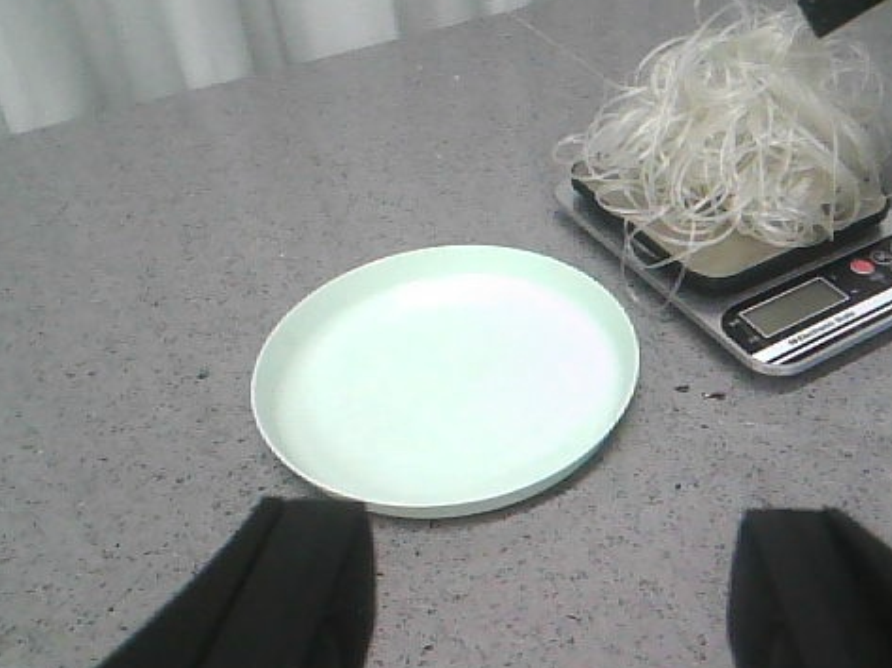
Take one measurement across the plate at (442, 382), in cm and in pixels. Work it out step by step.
Physical size ≈ 17.8 cm
Edges: (251, 381), (636, 381)
Size in the image = 636 - 251 = 385 px
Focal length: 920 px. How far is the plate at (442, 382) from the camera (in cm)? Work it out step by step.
Distance = focal length · physical size / size in the image = 920 · 17.8 / 385 = 42.5 cm
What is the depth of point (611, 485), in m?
0.403
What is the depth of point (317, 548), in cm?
10.0
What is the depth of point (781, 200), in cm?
46.7
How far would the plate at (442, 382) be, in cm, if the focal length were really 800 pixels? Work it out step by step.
Distance = focal length · physical size / size in the image = 800 · 17.8 / 385 = 37.0 cm
